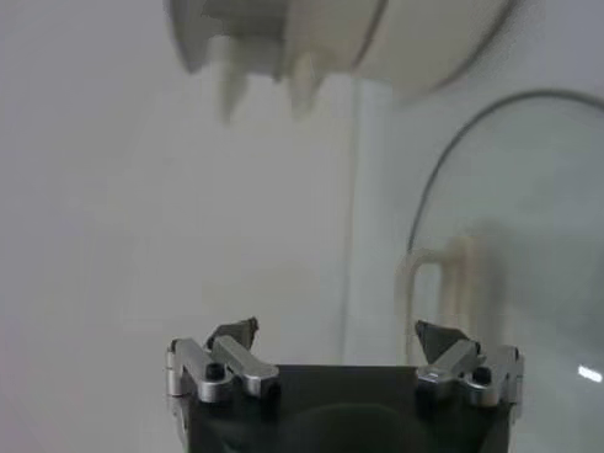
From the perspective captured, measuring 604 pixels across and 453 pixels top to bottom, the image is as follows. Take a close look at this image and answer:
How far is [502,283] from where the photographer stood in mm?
269

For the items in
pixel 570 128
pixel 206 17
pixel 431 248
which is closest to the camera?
pixel 570 128

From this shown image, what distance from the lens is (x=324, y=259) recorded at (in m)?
0.64

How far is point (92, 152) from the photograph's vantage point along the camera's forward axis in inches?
23.64

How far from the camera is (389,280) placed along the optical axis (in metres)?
0.46

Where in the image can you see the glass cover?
(567,271)

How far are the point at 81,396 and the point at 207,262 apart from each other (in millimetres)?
267

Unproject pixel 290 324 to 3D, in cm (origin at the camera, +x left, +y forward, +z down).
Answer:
(1.7, 63.7, 15.4)

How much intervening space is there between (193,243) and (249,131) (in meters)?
0.19

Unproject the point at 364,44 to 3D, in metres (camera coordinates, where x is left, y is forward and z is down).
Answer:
(-0.043, 0.274, -0.124)

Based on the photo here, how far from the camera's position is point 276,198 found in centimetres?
63.0

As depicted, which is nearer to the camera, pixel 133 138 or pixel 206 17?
pixel 206 17

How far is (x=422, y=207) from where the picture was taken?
15.32 inches

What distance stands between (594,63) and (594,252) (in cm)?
9.8

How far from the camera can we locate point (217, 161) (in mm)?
619

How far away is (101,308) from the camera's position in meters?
0.61

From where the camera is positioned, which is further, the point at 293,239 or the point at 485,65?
the point at 293,239

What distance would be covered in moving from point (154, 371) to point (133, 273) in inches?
5.89
